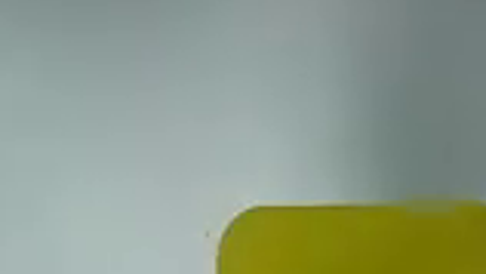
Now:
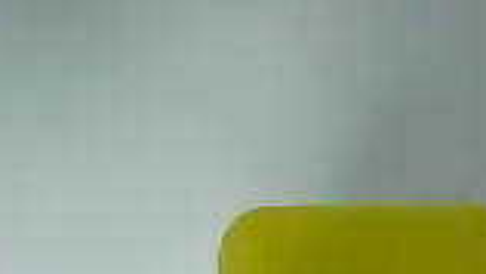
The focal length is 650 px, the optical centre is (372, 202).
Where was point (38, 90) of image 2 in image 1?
out of view
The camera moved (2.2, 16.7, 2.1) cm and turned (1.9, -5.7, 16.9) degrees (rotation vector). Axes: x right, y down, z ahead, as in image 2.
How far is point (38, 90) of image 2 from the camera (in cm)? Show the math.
In image 1: out of view, so can't triangulate
Depth ≈ 22.2 cm
